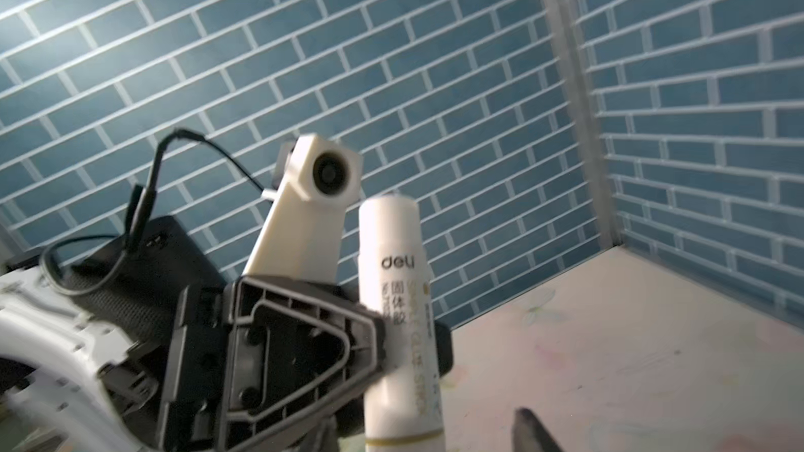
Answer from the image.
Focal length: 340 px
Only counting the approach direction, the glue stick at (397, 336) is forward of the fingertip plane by 0.02 m.
